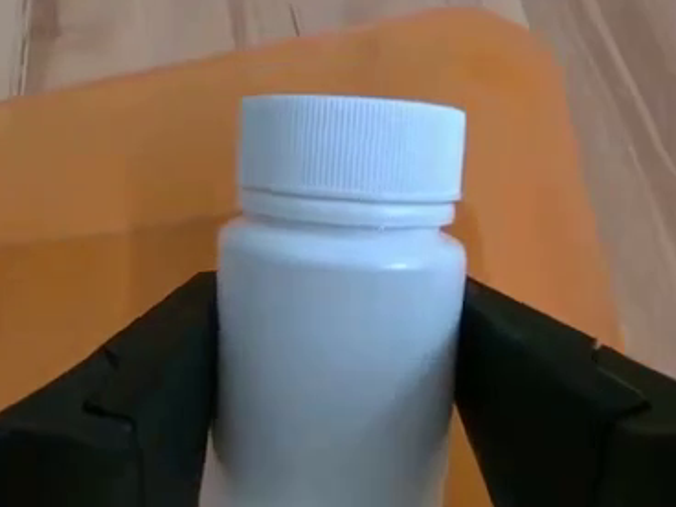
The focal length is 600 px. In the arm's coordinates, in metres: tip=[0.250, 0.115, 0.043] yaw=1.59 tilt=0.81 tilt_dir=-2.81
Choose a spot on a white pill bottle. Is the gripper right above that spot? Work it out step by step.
White pill bottle: pixel (340, 342)
Going straight down, the gripper lands at: (341, 291)
Offset right in the picture ≈ 0.006 m
Offset up in the picture ≈ -0.013 m
Picture right, in the arm's axes = (cos(yaw), sin(yaw)) = (cos(1.59), sin(1.59)) = (-0.019, 1.000)
Picture up, in the arm's axes = (-sin(yaw), cos(yaw)) = (-1.000, -0.019)
Move = offset right · picture right + offset up · picture up = 0.006 · (-0.019, 1.000) + (-0.013) · (-1.000, -0.019) = (0.013, 0.006) m
Target = tip + move = (0.250, 0.115) + (0.013, 0.006) = (0.263, 0.121) m
Length of the move = √(0.013² + 0.006²) = 0.014 m
Lined up (within 0.02 m)? 0.014 < 0.02, so yes
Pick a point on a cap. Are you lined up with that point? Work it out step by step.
Cap: pixel (349, 144)
Going straight down, the gripper lands at: (341, 291)
Offset right in the picture ≈ 0.010 m
Offset up in the picture ≈ 0.012 m
Picture right, in the arm's axes = (cos(yaw), sin(yaw)) = (cos(1.59), sin(1.59)) = (-0.019, 1.000)
Picture up, in the arm's axes = (-sin(yaw), cos(yaw)) = (-1.000, -0.019)
Move = offset right · picture right + offset up · picture up = 0.010 · (-0.019, 1.000) + 0.012 · (-1.000, -0.019) = (-0.012, 0.010) m
Target = tip + move = (0.250, 0.115) + (-0.012, 0.010) = (0.238, 0.125) m
Length of the move = √((-0.012)² + 0.010²) = 0.016 m
Lined up (within 0.02 m)? 0.016 < 0.02, so yes
